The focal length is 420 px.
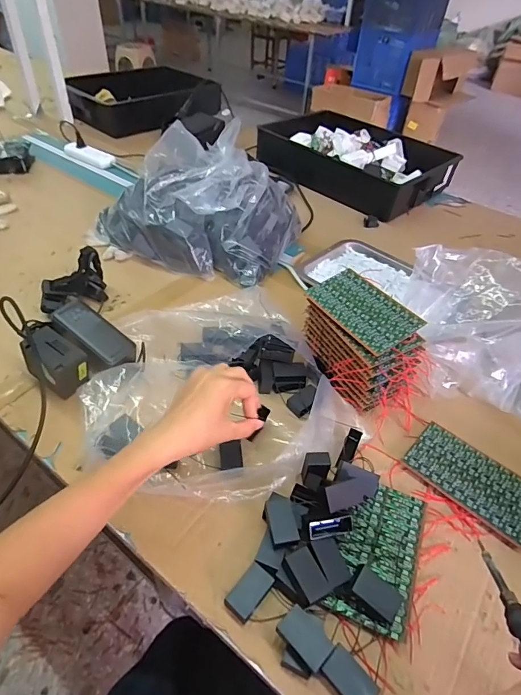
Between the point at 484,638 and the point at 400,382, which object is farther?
the point at 400,382

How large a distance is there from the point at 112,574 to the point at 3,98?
1.651 metres

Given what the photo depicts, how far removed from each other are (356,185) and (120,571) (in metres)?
1.199

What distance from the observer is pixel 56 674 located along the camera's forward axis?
0.955 metres

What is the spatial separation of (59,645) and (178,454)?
3.014ft

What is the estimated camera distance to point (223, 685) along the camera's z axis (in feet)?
1.719

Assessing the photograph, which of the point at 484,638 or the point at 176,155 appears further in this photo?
the point at 176,155

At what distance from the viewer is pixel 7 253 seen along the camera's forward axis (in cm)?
83.8

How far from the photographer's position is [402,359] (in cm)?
56.9

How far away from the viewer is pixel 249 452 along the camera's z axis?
0.555 m

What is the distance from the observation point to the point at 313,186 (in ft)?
3.677

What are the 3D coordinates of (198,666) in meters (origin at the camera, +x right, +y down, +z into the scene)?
(-0.082, 0.417, 0.544)

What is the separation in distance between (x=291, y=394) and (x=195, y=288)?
0.330 m

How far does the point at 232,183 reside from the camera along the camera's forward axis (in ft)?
2.639

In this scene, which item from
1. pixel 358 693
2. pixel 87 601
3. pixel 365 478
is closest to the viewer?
pixel 358 693

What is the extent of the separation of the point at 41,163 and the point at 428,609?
1311 mm

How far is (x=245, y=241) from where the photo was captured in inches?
32.10

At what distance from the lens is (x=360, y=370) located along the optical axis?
0.565 metres

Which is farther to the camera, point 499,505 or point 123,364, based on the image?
point 123,364

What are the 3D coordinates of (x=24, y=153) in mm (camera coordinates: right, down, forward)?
(-628, -515, 1105)

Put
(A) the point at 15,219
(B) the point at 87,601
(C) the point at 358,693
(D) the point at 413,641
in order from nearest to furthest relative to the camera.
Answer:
(C) the point at 358,693 < (D) the point at 413,641 < (A) the point at 15,219 < (B) the point at 87,601

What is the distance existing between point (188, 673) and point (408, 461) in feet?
1.307

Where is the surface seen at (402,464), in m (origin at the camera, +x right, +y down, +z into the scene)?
(0.190, 0.157, 0.554)
